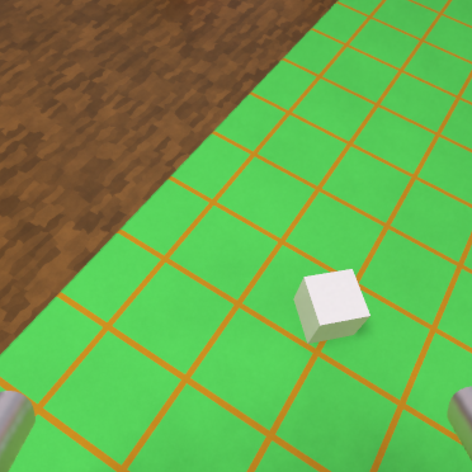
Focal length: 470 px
To be level with the cube, the gripper must still advance 4.9 inches.
To center on the cube, the arm must translate right.
Relative to the jaws, the side-to-side position of the surface at x=312, y=222 is 1.9 inches right.
The approach-axis offset between the TCP and the surface at x=312, y=222 is 7.9 inches.
